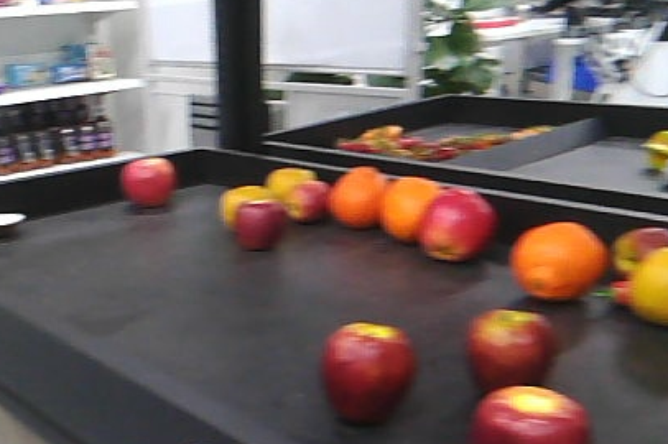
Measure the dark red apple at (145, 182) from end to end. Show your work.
Physical size: about 10.0 cm
Edges: (120, 182), (176, 182)
Size in the image = 176 - 120 = 56 px
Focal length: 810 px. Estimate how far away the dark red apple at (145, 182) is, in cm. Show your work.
Depth = focal length * physical size / size in the image = 810 * 10.0 / 56 = 144.6 cm
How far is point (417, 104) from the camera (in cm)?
204.0
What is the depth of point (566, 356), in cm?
80.2
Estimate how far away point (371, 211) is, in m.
1.25
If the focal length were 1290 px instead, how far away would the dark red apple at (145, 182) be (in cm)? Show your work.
Depth = focal length * physical size / size in the image = 1290 * 10.0 / 56 = 230.4 cm
